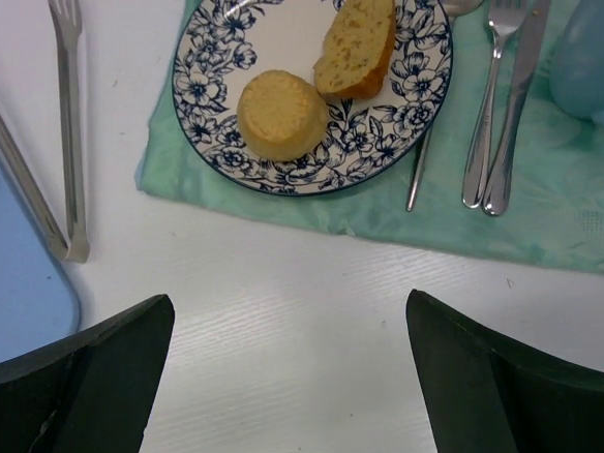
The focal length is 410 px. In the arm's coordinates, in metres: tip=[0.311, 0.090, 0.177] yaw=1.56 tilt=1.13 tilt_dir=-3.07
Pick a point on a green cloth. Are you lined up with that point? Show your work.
Green cloth: pixel (566, 219)
Spot straight below the gripper: (333, 328)
Gap right in the picture ~ 0.162 m
Gap up in the picture ~ 0.070 m
Picture right, in the arm's axes = (cos(yaw), sin(yaw)) = (cos(1.56), sin(1.56)) = (0.011, 1.000)
Picture up, in the arm's axes = (-sin(yaw), cos(yaw)) = (-1.000, 0.011)
Move = gap right * picture right + gap up * picture up = 0.162 * (0.011, 1.000) + 0.070 * (-1.000, 0.011) = (-0.068, 0.163) m
Goal = tip + move = (0.311, 0.090) + (-0.068, 0.163) = (0.243, 0.253) m
Length of the move = sqrt((-0.068)**2 + 0.163**2) = 0.177 m
Lined up (within 0.02 m)? 0.177 >= 0.02, so no
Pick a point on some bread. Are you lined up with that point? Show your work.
Bread: pixel (281, 111)
Spot straight below the gripper: (333, 328)
Gap right in the picture ~ -0.026 m
Gap up in the picture ~ 0.143 m
Picture right, in the arm's axes = (cos(yaw), sin(yaw)) = (cos(1.56), sin(1.56)) = (0.011, 1.000)
Picture up, in the arm's axes = (-sin(yaw), cos(yaw)) = (-1.000, 0.011)
Move = gap right * picture right + gap up * picture up = -0.026 * (0.011, 1.000) + 0.143 * (-1.000, 0.011) = (-0.143, -0.024) m
Goal = tip + move = (0.311, 0.090) + (-0.143, -0.024) = (0.168, 0.066) m
Length of the move = sqrt((-0.143)**2 + (-0.024)**2) = 0.145 m
Lined up (within 0.02 m)? 0.145 >= 0.02, so no
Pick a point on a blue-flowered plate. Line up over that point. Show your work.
Blue-flowered plate: pixel (235, 40)
Spot straight below the gripper: (333, 328)
Gap right in the picture ~ -0.074 m
Gap up in the picture ~ 0.234 m
Picture right, in the arm's axes = (cos(yaw), sin(yaw)) = (cos(1.56), sin(1.56)) = (0.011, 1.000)
Picture up, in the arm's axes = (-sin(yaw), cos(yaw)) = (-1.000, 0.011)
Move = gap right * picture right + gap up * picture up = -0.074 * (0.011, 1.000) + 0.234 * (-1.000, 0.011) = (-0.235, -0.071) m
Goal = tip + move = (0.311, 0.090) + (-0.235, -0.071) = (0.076, 0.019) m
Length of the move = sqrt((-0.235)**2 + (-0.071)**2) = 0.245 m
Lined up before the move (within 0.02 m)? 0.245 >= 0.02, so no
